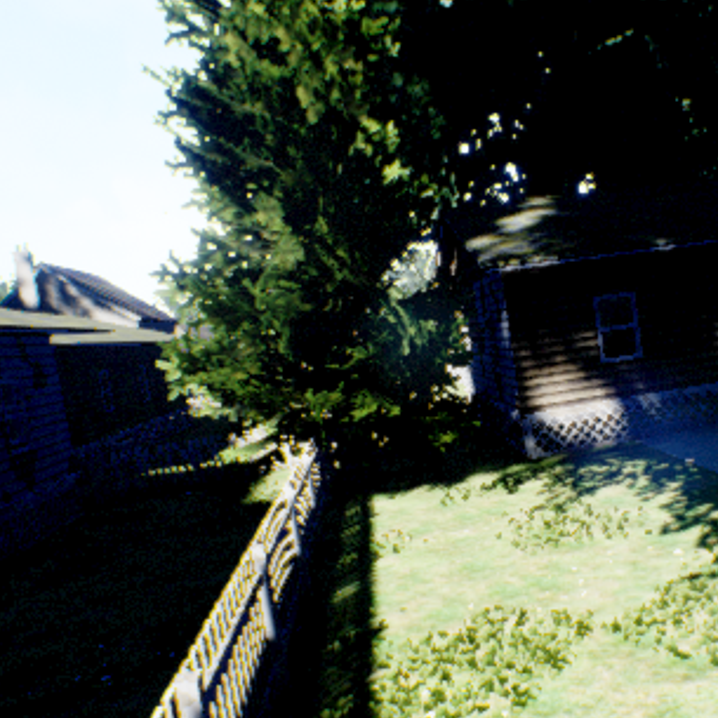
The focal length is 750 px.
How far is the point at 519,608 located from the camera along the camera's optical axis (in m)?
8.43

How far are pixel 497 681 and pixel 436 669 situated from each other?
28.5 inches

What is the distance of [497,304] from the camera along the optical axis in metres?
18.1

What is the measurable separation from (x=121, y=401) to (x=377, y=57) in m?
21.3

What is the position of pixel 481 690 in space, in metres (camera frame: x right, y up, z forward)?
(1.15, -3.05, 6.72)

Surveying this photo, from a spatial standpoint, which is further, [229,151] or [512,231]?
[512,231]

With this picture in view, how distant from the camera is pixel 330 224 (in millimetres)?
15271

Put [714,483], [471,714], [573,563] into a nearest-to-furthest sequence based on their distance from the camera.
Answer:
[471,714]
[573,563]
[714,483]

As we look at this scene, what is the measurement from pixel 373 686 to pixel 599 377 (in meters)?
11.5

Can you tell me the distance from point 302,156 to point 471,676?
1133cm

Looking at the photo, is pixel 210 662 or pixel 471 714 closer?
pixel 210 662

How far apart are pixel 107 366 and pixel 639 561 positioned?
2655cm

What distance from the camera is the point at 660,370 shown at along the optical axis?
55.8 ft

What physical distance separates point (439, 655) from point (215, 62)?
12.3 meters

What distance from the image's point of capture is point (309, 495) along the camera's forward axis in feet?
43.8

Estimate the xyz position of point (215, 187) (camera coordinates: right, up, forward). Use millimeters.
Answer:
(-2836, 3625, 17198)

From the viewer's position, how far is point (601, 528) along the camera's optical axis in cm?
1078

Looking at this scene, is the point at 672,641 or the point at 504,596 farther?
the point at 504,596

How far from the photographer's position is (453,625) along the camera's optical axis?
8390mm

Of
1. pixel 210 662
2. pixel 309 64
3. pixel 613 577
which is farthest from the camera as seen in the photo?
pixel 309 64

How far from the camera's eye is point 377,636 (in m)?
8.42

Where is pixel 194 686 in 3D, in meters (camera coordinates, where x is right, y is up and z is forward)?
(-0.92, -1.94, 4.67)

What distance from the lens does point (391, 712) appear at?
673 cm
